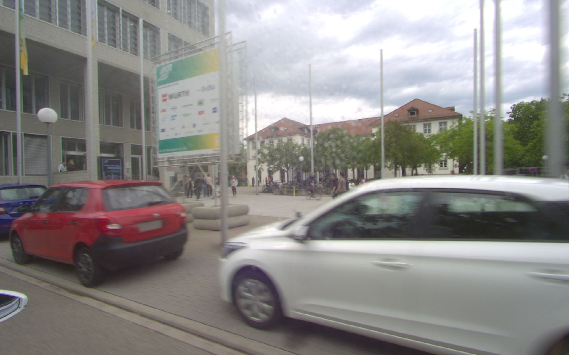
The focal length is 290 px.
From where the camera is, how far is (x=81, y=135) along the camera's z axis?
23.1 m

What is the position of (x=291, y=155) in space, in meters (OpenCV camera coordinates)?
(0.61, -2.53, 27.57)

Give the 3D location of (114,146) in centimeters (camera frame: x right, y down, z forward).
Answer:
(-1799, -374, 3079)

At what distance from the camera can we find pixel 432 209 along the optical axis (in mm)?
2215

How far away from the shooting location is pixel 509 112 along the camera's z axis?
177 ft

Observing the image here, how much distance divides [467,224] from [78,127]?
2726cm

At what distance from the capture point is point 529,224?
290 centimetres

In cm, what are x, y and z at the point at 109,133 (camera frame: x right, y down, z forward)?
(-1501, -407, 2493)

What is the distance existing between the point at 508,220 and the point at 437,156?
97.4ft

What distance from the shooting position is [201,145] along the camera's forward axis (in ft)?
29.4

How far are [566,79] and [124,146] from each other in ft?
94.6

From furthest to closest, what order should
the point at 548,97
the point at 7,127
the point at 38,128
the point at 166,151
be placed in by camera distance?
the point at 38,128, the point at 7,127, the point at 166,151, the point at 548,97

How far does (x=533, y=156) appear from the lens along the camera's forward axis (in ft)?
132

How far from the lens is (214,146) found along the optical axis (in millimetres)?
8704

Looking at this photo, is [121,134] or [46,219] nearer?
[46,219]

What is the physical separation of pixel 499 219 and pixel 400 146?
2121cm

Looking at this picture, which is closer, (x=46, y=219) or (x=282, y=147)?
(x=46, y=219)

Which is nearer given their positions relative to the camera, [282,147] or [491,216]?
[491,216]

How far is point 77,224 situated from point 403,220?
458 cm

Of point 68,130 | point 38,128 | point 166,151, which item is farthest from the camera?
point 68,130

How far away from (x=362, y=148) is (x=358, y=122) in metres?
49.8

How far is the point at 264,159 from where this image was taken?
29.4 m

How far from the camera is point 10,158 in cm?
2153
